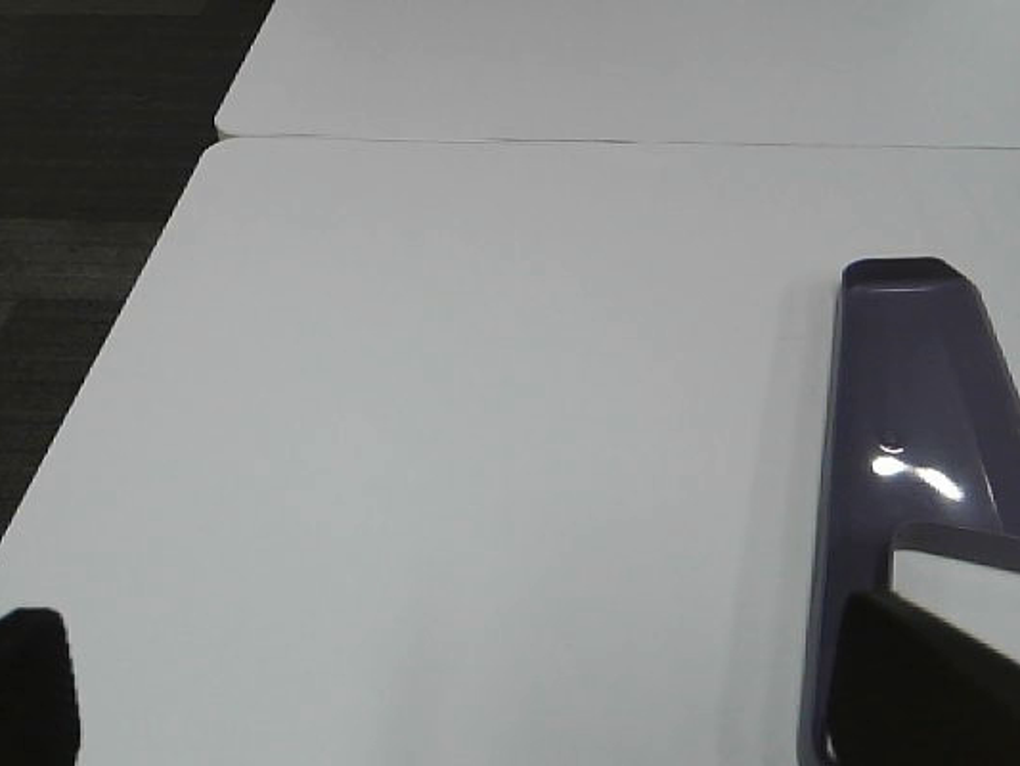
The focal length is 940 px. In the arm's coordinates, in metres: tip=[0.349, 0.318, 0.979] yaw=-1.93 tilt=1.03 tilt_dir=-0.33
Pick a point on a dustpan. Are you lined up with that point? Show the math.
Dustpan: at (932, 479)
Where the gripper would land if lowered vertically: below the image
Gap right in the image ~ 0.219 m
Gap up in the image ~ 0.201 m
Image right, in the arm's axes = (cos(yaw), sin(yaw)) = (cos(-1.93), sin(-1.93)) = (-0.352, -0.936)
Image up, in the arm's axes = (-sin(yaw), cos(yaw)) = (0.936, -0.352)
Move = gap right * image right + gap up * image up = 0.219 * (-0.352, -0.936) + 0.201 * (0.936, -0.352) = (0.111, -0.276) m
Goal = tip + move = (0.349, 0.318) + (0.111, -0.276) = (0.460, 0.042) m
Distance to move = sqrt(0.111**2 + (-0.276)**2) = 0.297 m
Lined up (within 0.02 m)? 0.297 >= 0.02, so no
